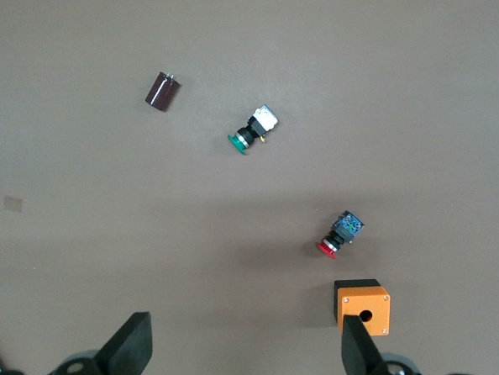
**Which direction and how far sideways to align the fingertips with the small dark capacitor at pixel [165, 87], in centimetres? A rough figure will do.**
Left: 15 cm.

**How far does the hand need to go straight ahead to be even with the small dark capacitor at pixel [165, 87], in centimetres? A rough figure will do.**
35 cm.

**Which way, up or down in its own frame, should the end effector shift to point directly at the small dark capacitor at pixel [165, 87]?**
Up.

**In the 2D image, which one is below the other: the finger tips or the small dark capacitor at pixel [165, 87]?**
The finger tips.

